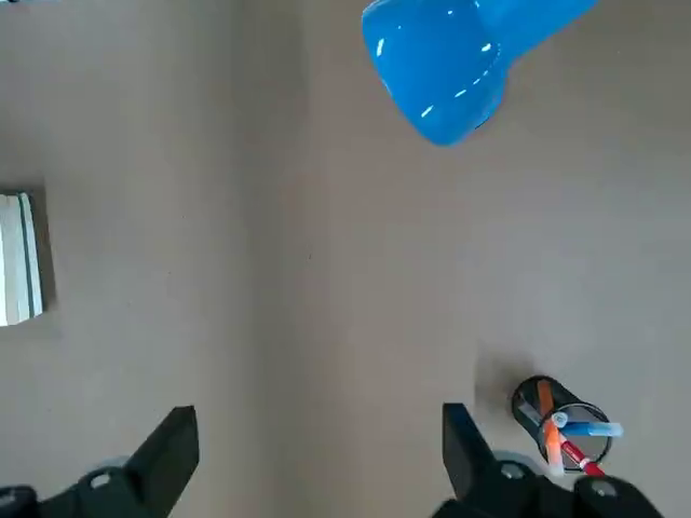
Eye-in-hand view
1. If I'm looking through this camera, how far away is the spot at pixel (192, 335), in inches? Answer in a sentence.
The camera is 23 inches from the spot at pixel (192, 335).
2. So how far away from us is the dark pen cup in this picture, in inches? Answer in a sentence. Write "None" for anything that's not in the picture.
The depth is 23 inches.
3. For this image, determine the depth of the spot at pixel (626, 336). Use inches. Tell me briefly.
23 inches from the camera.
